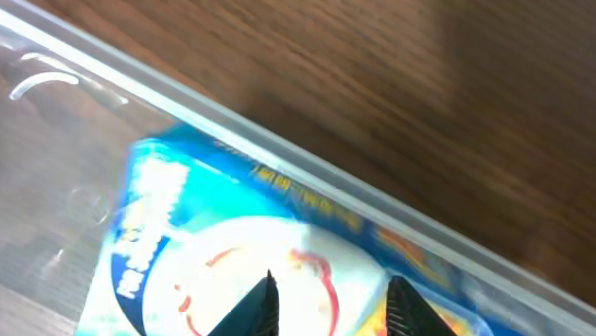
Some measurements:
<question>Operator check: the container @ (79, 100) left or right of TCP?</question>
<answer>left</answer>
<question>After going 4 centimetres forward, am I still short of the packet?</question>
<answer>no</answer>
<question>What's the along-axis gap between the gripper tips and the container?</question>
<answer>9.8 centimetres</answer>
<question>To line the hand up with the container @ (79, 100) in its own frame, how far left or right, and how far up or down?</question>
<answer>left 12.4 centimetres, then up 3.3 centimetres</answer>
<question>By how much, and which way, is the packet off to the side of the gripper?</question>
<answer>left 4.9 centimetres</answer>
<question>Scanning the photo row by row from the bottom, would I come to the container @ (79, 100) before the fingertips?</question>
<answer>no</answer>
